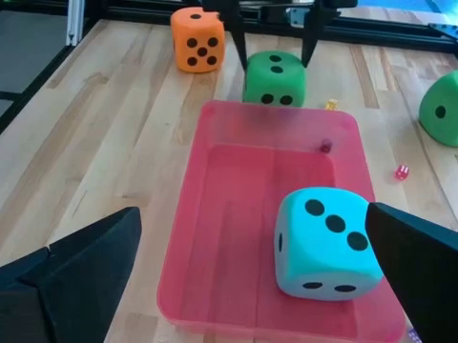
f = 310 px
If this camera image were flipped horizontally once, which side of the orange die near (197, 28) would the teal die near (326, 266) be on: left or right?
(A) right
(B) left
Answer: (B)
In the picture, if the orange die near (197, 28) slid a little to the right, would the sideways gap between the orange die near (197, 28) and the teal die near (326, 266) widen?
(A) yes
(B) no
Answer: (B)
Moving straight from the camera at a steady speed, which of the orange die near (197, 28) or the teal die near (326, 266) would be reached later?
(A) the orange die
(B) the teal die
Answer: (A)
